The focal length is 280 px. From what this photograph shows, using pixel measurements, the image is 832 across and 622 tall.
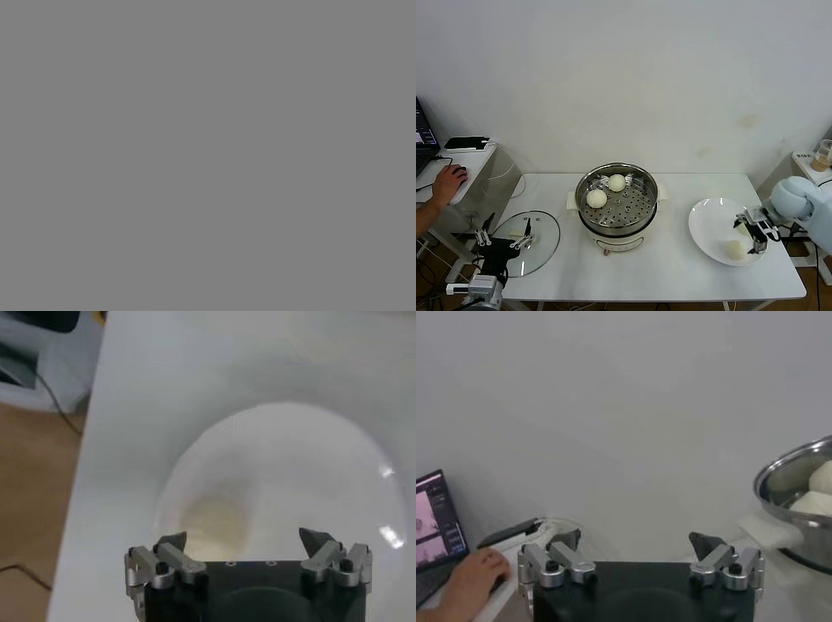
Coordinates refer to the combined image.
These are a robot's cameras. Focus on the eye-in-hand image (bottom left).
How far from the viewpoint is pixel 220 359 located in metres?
0.334

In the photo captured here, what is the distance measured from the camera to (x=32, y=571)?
3.380 feet

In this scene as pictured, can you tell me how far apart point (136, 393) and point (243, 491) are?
16.8 centimetres

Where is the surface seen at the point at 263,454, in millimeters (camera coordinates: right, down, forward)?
(67, -14, 332)

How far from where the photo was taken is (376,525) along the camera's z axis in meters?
0.345

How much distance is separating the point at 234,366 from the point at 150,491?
17.9 centimetres

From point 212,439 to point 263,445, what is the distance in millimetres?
63

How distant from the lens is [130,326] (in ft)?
1.068

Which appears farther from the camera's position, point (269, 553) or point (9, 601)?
point (9, 601)

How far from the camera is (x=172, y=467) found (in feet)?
1.093

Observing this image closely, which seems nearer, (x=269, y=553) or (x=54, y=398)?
(x=269, y=553)

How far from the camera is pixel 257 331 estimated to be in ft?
1.103

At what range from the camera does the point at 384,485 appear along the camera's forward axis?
339 millimetres

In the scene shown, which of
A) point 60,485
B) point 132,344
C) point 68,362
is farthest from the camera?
point 60,485

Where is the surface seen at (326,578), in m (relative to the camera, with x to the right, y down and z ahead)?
(0.065, 0.062, 0.147)

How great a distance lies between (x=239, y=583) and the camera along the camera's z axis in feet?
0.477

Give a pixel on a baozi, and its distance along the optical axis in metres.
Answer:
(214,526), 0.321 metres

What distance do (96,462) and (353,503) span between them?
319 mm
